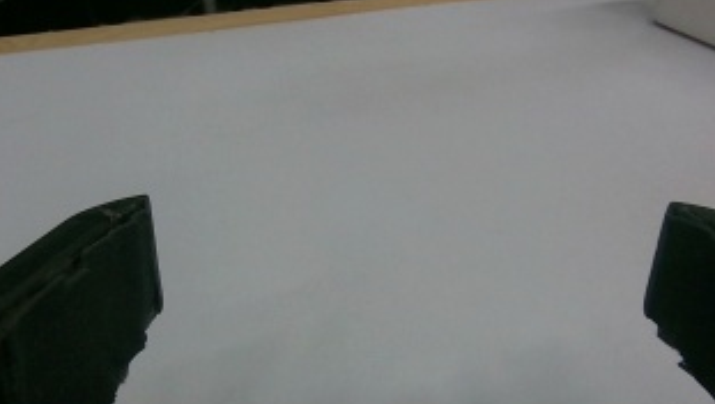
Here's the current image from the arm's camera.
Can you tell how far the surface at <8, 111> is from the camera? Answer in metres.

0.295

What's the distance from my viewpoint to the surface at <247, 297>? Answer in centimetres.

19.4

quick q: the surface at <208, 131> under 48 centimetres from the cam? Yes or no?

Yes.

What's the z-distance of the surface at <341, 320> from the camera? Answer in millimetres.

187

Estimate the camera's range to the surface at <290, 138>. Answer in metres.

0.282

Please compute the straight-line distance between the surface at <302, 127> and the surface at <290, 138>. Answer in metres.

0.013

